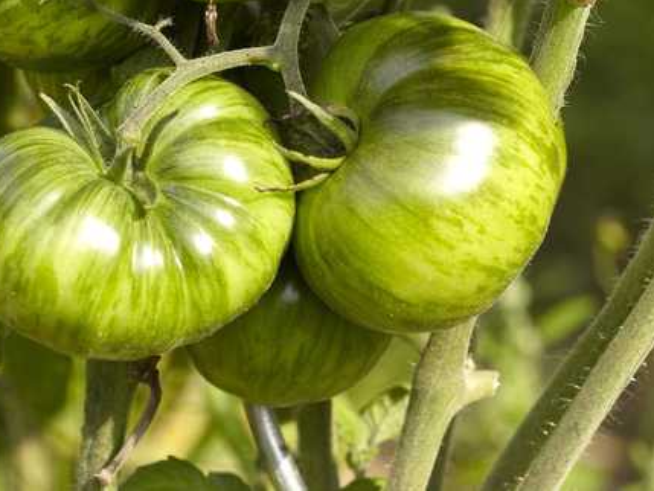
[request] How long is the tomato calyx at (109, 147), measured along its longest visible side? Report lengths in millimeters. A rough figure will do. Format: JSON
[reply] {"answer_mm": 39}
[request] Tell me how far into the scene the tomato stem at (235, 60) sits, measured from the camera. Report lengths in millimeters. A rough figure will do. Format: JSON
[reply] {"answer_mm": 548}
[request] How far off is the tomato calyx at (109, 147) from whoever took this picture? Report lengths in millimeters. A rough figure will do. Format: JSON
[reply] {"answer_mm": 550}
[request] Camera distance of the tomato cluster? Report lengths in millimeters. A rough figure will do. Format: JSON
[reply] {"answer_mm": 539}
